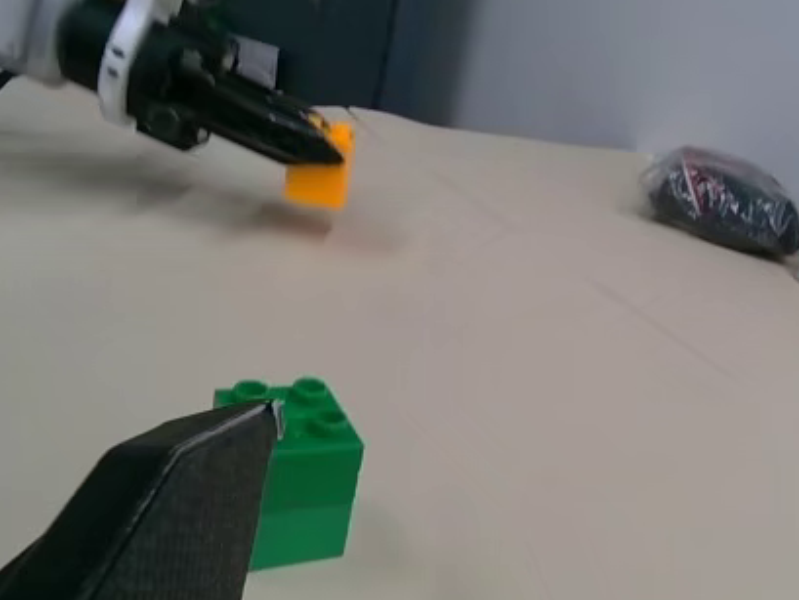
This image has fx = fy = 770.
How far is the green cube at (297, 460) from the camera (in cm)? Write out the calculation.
True size ≈ 4.8 cm
Opposite edges: (281, 384), (319, 560)
Apparent size = √((319 − 281)² + (560 − 384)²) = 180 px
Depth = focal length × true size ÷ apparent size = 770 × 4.8 ÷ 180 = 20.5 cm
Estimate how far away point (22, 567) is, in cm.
6.1
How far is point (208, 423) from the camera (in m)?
0.085
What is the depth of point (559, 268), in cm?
48.7
